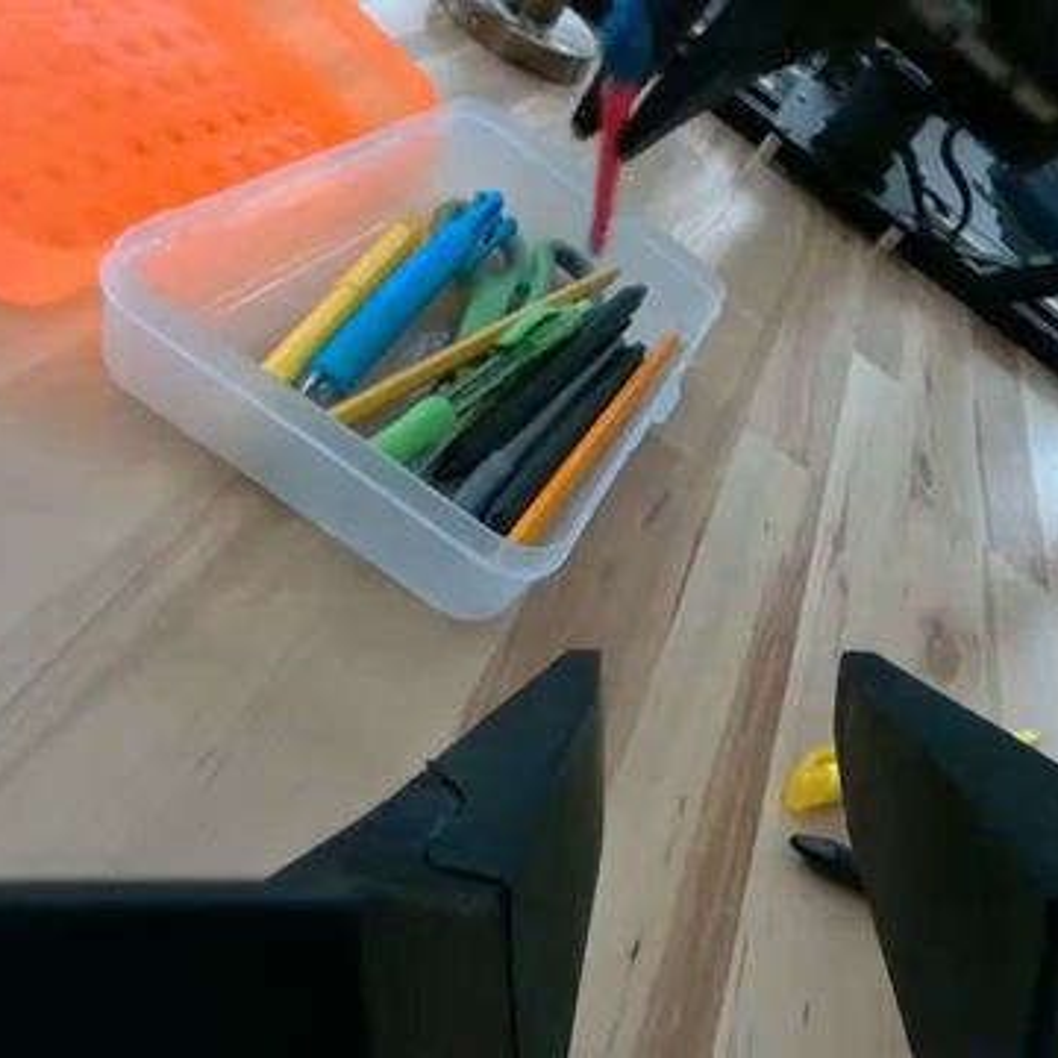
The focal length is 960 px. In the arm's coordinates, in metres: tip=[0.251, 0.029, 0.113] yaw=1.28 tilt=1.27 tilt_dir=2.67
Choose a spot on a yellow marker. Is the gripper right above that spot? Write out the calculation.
Yellow marker: at (395, 248)
Spot straight below the gripper: below the image
Offset right in the image ≈ -0.060 m
Offset up in the image ≈ 0.241 m
Image right, in the arm's axes = (cos(yaw), sin(yaw)) = (cos(1.28), sin(1.28)) = (0.287, 0.958)
Image up, in the arm's axes = (-sin(yaw), cos(yaw)) = (-0.958, 0.287)
Move = offset right · image right + offset up · image up = -0.060 · (0.287, 0.958) + 0.241 · (-0.958, 0.287) = (-0.248, 0.012) m
Target = tip + move = (0.251, 0.029) + (-0.248, 0.012) = (0.003, 0.041) m
Distance to move = √((-0.248)² + 0.012²) = 0.248 m
Lined up (within 0.02 m)? 0.248 ≥ 0.02, so no
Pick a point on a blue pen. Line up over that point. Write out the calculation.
Blue pen: at (468, 239)
Spot straight below the gripper: below the image
Offset right in the image ≈ -0.038 m
Offset up in the image ≈ 0.254 m
Image right, in the arm's axes = (cos(yaw), sin(yaw)) = (cos(1.28), sin(1.28)) = (0.287, 0.958)
Image up, in the arm's axes = (-sin(yaw), cos(yaw)) = (-0.958, 0.287)
Move = offset right · image right + offset up · image up = -0.038 · (0.287, 0.958) + 0.254 · (-0.958, 0.287) = (-0.254, 0.036) m
Target = tip + move = (0.251, 0.029) + (-0.254, 0.036) = (-0.003, 0.065) m
Distance to move = √((-0.254)² + 0.036²) = 0.257 m
Already lined up (within 0.02 m)? 0.257 ≥ 0.02, so no
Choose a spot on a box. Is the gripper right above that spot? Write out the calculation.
Box: at (224, 265)
Spot straight below the gripper: below the image
Offset right in the image ≈ -0.099 m
Offset up in the image ≈ 0.189 m
Image right, in the arm's axes = (cos(yaw), sin(yaw)) = (cos(1.28), sin(1.28)) = (0.287, 0.958)
Image up, in the arm's axes = (-sin(yaw), cos(yaw)) = (-0.958, 0.287)
Move = offset right · image right + offset up · image up = -0.099 · (0.287, 0.958) + 0.189 · (-0.958, 0.287) = (-0.209, -0.041) m
Target = tip + move = (0.251, 0.029) + (-0.209, -0.041) = (0.042, -0.012) m
Distance to move = √((-0.209)² + (-0.041)²) = 0.213 m
Lined up (within 0.02 m)? 0.213 ≥ 0.02, so no
